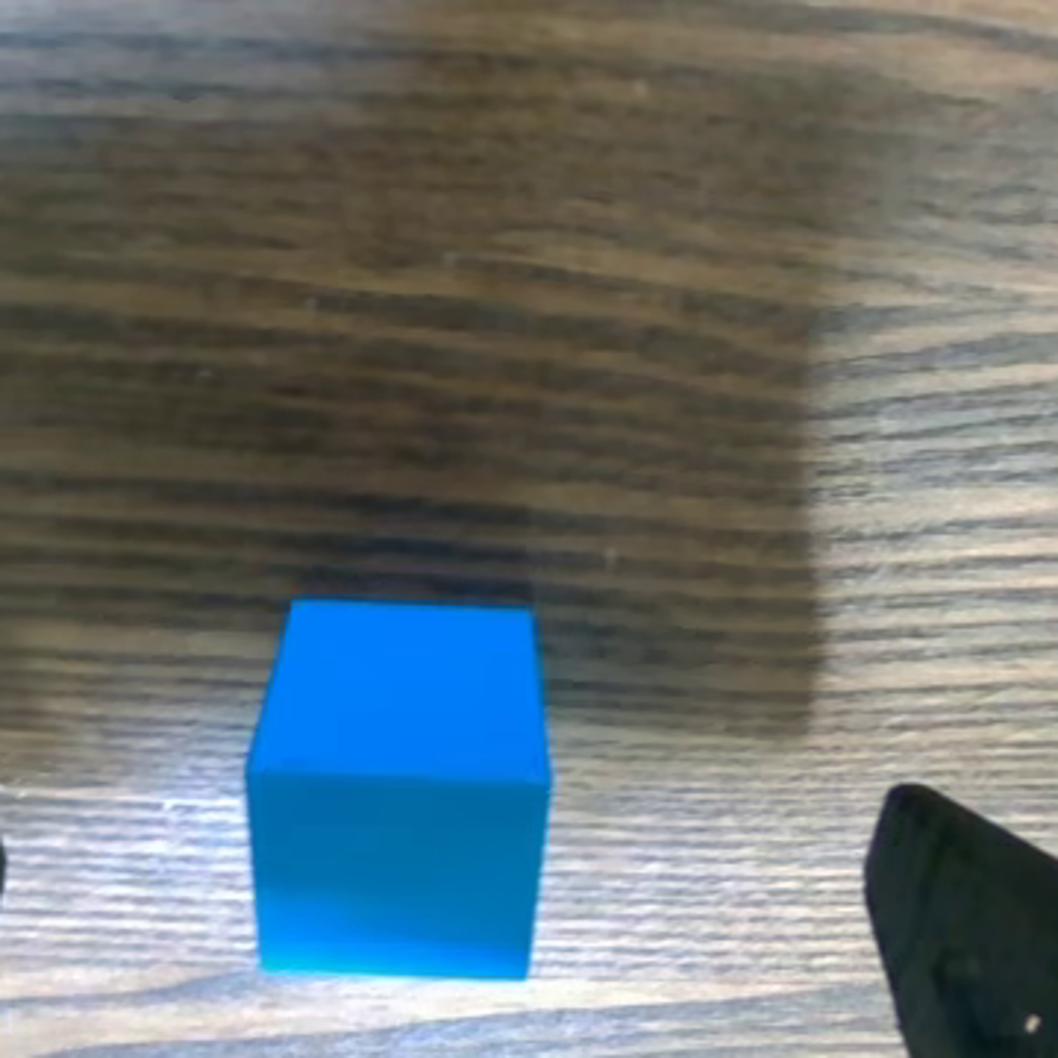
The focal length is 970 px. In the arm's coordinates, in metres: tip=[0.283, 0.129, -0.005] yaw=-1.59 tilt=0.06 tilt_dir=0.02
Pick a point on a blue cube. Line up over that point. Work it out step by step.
Blue cube: pixel (398, 786)
Going straight down, the gripper lands at: (430, 834)
Gap right in the picture ≈ -0.003 m
Gap up in the picture ≈ 0.018 m
Picture right, in the arm's axes = (cos(yaw), sin(yaw)) = (cos(-1.59), sin(-1.59)) = (-0.019, -1.000)
Picture up, in the arm's axes = (-sin(yaw), cos(yaw)) = (1.000, -0.019)
Move = gap right × picture right + gap up × picture up = -0.003 × (-0.019, -1.000) + 0.018 × (1.000, -0.019) = (0.018, 0.003) m
New position = tip + move = (0.283, 0.129) + (0.018, 0.003) = (0.301, 0.132) m
Length of the move = √(0.018² + 0.003²) = 0.018 m
Lined up before the move (within 0.02 m)? 0.018 < 0.02, so yes
